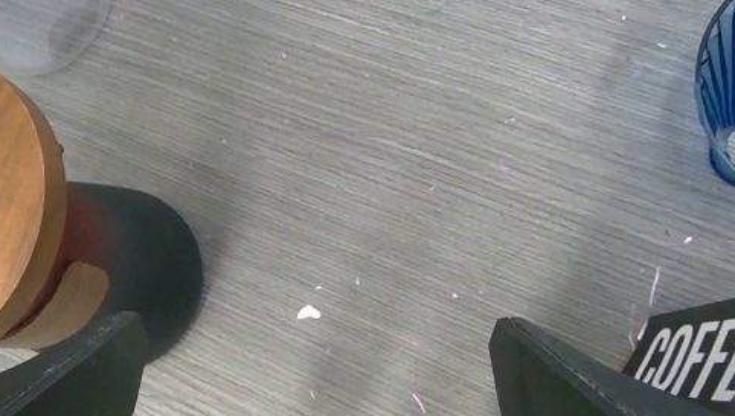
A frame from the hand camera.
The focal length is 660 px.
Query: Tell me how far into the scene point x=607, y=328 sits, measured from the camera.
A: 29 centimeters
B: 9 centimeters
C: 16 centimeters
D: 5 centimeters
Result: A: 29 centimeters
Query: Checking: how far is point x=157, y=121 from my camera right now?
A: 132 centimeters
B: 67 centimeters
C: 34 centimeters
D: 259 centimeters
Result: C: 34 centimeters
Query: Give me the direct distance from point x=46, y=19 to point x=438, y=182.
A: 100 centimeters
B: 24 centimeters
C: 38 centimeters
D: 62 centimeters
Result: B: 24 centimeters
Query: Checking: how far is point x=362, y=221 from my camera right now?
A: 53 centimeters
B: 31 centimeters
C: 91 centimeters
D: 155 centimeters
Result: B: 31 centimeters
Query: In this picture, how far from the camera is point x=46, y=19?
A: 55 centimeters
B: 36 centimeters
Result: B: 36 centimeters
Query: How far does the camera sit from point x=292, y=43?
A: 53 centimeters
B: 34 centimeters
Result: B: 34 centimeters
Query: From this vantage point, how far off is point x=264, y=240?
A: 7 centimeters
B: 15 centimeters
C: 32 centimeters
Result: C: 32 centimeters
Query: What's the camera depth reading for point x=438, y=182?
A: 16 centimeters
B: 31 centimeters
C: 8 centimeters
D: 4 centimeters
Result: B: 31 centimeters
